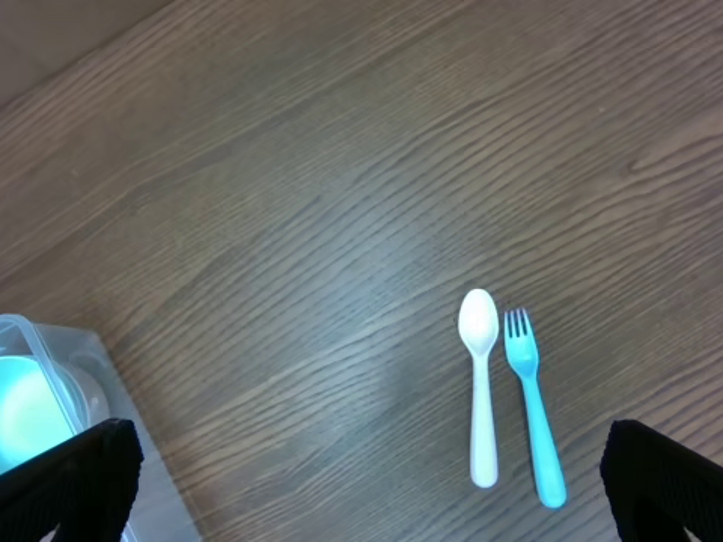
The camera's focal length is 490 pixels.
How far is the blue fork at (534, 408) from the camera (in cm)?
38.5
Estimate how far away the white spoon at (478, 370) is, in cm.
39.5
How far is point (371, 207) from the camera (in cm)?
43.9
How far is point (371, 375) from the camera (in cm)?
42.0
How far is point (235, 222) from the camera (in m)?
0.451
